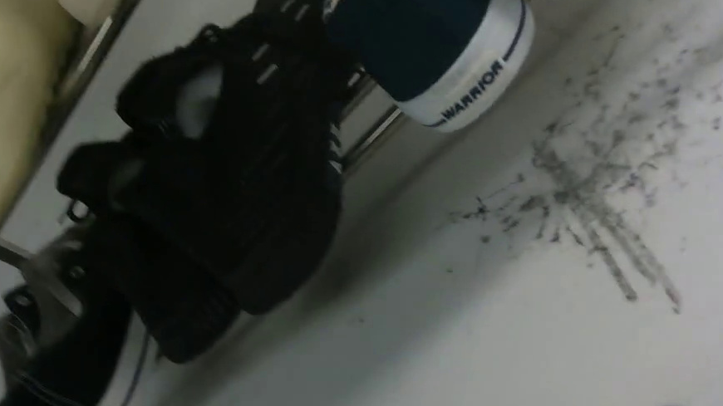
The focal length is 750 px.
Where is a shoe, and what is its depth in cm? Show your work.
Location: (438, 37)
Opposite edges: (355, 56), (526, 56)
Size in pixels = 526 - 355 = 171 px
Real size: about 7.6 cm
Depth = focal length * real size / size in pixels = 750 * 7.6 / 171 = 33.3 cm
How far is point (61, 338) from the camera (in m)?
0.56
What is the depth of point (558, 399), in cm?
31.0
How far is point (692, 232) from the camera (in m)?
0.29
